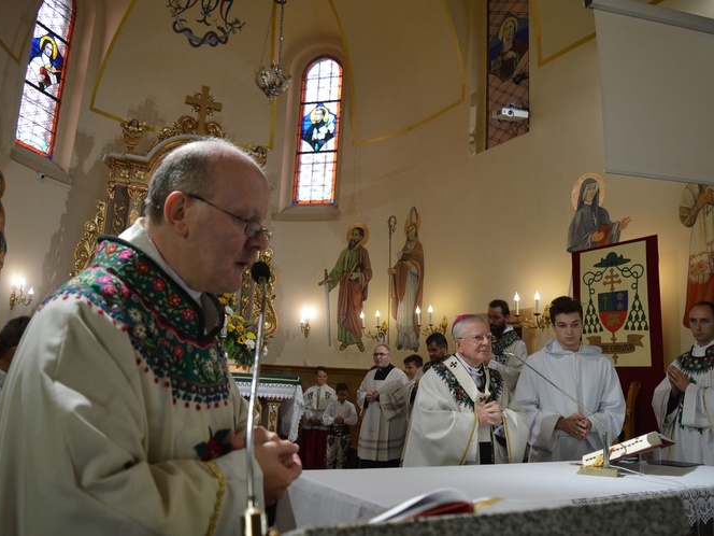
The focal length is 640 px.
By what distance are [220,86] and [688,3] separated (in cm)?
882

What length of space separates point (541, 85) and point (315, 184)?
18.2 feet

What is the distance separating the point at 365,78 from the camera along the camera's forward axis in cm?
1249

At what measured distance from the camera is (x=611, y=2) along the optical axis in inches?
157

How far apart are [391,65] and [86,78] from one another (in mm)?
5625

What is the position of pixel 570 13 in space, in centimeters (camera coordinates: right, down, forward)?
(277, -330, 823)

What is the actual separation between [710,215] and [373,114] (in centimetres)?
730

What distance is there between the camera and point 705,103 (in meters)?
4.30

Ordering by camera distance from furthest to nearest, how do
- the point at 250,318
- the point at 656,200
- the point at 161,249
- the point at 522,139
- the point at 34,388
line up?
the point at 250,318
the point at 522,139
the point at 656,200
the point at 161,249
the point at 34,388

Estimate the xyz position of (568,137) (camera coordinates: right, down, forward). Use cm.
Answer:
(264, -163, 792)

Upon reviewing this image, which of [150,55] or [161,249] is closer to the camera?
[161,249]

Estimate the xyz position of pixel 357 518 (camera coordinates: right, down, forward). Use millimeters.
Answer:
(2, 814, 2070)

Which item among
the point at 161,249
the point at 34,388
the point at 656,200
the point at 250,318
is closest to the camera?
the point at 34,388

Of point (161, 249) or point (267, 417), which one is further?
point (267, 417)

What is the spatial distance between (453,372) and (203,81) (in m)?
10.3

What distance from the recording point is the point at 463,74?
406 inches

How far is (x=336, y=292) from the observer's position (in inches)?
462

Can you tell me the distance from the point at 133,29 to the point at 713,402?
1155 cm

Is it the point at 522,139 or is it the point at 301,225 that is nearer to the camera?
the point at 522,139

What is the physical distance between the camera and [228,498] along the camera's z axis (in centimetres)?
137

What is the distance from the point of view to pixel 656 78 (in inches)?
164

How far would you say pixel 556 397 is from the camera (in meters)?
4.54

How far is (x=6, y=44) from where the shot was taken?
9536 millimetres
